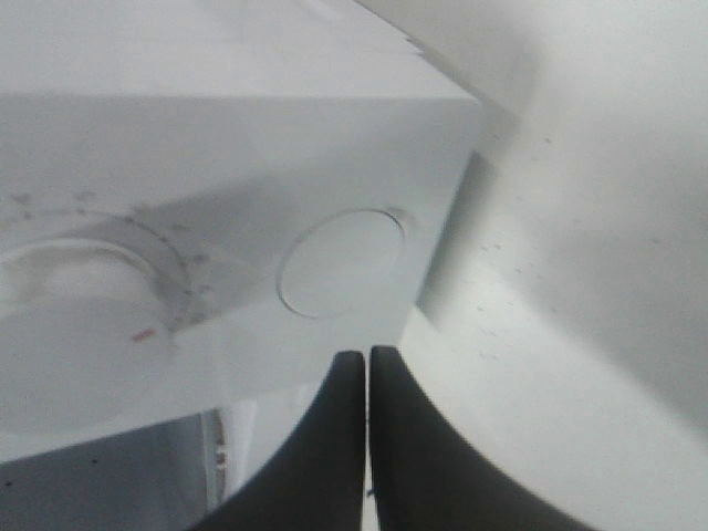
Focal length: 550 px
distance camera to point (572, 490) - 5 in.
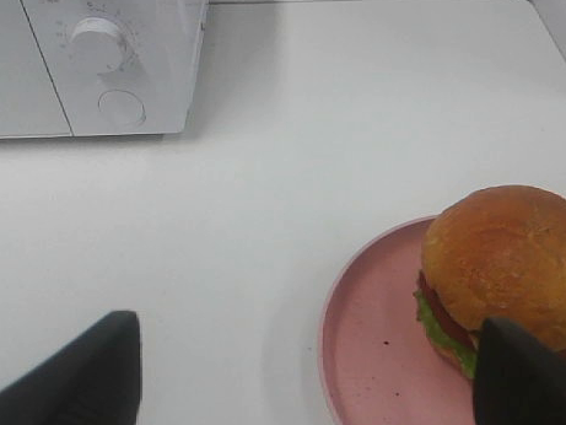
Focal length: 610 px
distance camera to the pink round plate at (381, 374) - 14 in.
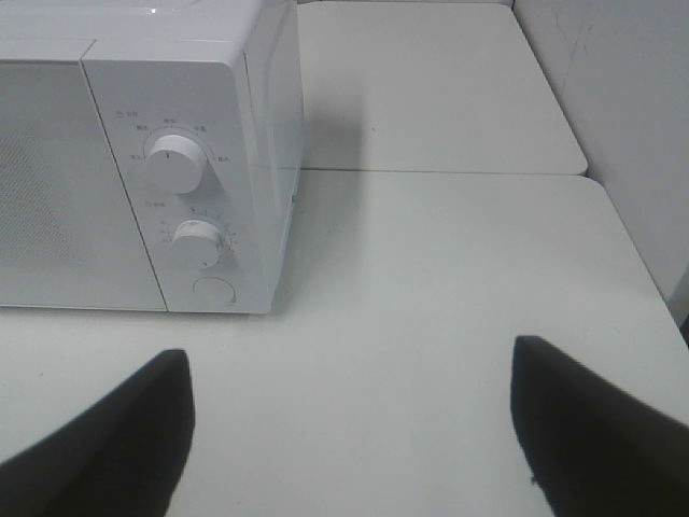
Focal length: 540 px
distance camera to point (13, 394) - 16 in.
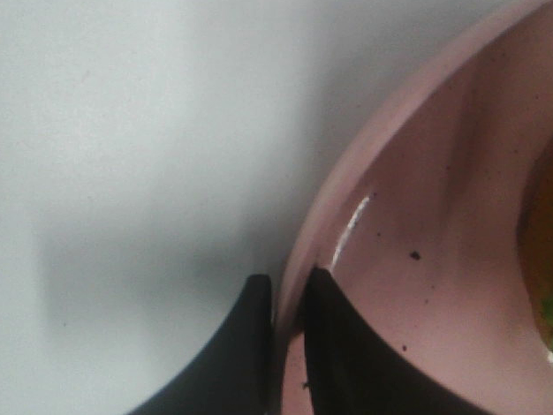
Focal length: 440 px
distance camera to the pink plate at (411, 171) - 5 in.
